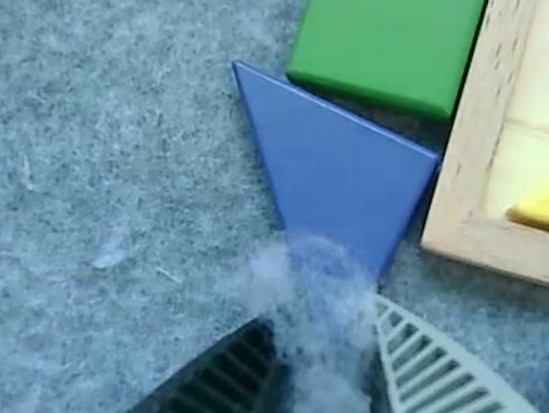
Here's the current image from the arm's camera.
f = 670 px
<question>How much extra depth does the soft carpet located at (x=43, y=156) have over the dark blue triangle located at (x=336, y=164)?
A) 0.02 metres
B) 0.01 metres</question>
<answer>A</answer>
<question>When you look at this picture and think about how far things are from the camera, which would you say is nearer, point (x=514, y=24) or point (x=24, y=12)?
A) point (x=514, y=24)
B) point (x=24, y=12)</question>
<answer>A</answer>
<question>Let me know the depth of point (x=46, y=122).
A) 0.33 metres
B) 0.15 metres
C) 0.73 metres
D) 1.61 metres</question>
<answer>B</answer>
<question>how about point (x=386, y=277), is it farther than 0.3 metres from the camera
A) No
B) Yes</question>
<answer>A</answer>
